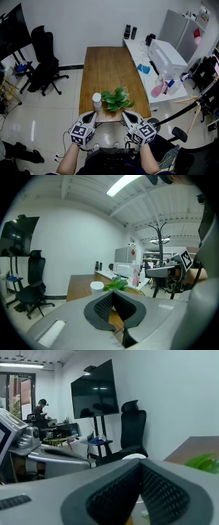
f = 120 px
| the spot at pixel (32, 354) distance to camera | 9.5 ft |
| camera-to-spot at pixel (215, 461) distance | 0.6 ft |
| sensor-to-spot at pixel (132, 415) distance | 5.2 ft |
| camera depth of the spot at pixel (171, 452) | 4.6 ft |
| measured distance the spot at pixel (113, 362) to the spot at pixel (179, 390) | 4.0 ft |
